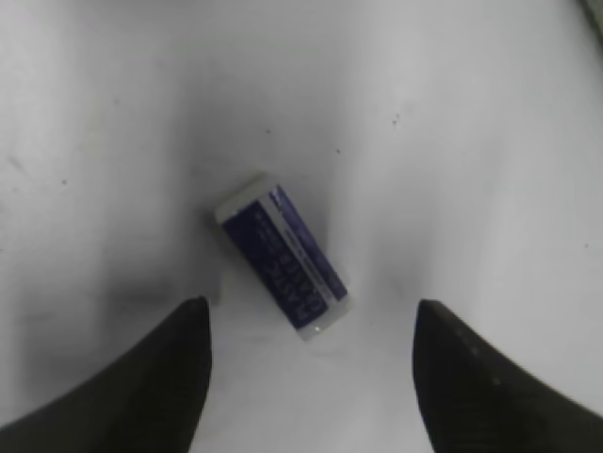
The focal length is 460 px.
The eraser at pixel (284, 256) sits 13.3 centimeters from the camera.
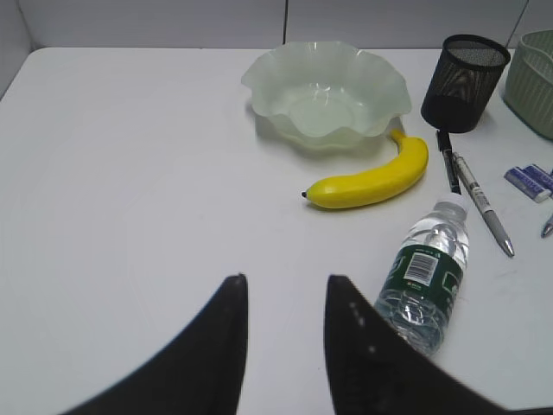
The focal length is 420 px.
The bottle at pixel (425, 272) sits 35.4 centimeters from the camera.
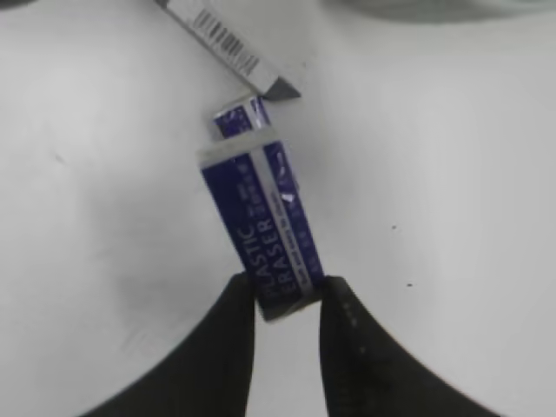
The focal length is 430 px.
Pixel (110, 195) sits 16.5 centimeters from the camera.
